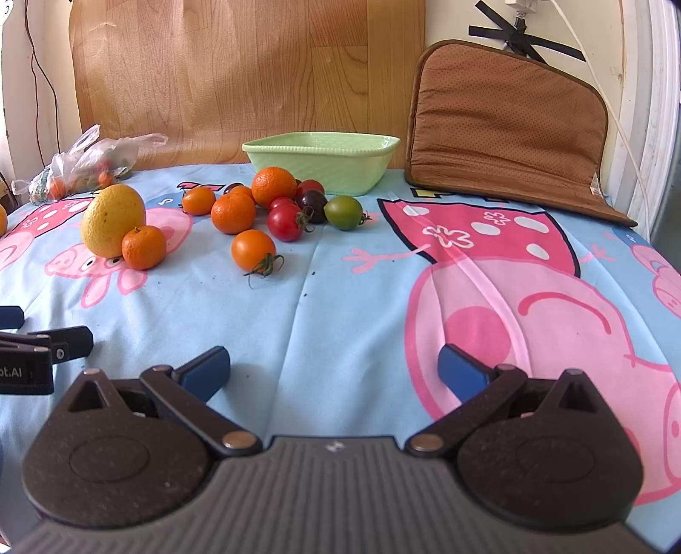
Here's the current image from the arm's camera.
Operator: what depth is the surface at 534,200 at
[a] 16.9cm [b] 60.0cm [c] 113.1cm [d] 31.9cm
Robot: [d]
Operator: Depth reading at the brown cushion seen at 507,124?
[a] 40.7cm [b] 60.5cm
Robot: [a]
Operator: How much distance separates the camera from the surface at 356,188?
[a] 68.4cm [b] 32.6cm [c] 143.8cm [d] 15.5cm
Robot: [b]
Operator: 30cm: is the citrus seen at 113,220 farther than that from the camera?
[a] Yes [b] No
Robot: [b]
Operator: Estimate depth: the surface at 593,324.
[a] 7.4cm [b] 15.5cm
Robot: [b]
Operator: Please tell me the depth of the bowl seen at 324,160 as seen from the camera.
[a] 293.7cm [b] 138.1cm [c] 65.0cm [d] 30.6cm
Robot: [d]
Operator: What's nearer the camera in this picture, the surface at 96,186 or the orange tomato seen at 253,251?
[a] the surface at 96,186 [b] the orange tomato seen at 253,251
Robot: [b]
